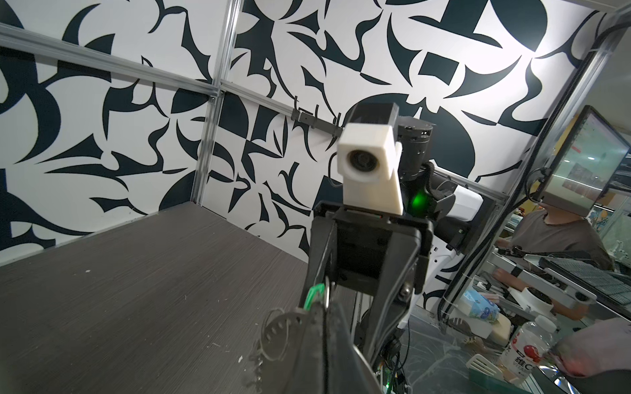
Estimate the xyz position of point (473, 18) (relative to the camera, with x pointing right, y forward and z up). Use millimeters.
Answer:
(434, 580, 460)

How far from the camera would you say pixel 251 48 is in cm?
77.4

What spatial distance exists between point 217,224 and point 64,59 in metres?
0.537

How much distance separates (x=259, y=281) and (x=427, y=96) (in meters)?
0.715

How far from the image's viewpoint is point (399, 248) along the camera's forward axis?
157mm

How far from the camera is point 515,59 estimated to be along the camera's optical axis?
0.572m

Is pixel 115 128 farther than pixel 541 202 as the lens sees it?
Yes

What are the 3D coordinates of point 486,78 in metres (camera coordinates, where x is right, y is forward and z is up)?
(0.485, 0.601, 0.313)

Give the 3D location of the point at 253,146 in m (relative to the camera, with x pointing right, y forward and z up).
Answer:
(-0.235, 0.853, 0.182)

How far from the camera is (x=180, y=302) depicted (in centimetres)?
52.9

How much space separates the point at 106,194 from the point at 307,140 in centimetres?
59.8

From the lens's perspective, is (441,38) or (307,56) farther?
(307,56)

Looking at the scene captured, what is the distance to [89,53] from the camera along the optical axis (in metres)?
0.463

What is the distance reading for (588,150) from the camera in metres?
0.491

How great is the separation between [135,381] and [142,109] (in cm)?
59.9

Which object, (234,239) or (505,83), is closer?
(505,83)

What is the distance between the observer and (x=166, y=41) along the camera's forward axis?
0.612 meters

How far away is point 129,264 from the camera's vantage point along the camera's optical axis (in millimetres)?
572

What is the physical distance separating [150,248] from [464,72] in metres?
0.996

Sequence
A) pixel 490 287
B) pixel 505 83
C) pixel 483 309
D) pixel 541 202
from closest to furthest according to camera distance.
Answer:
pixel 541 202 < pixel 505 83 < pixel 483 309 < pixel 490 287

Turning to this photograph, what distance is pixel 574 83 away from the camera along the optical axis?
0.532 m

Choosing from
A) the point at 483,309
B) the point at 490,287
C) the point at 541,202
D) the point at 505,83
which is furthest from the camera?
the point at 490,287

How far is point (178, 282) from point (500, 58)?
1.012m
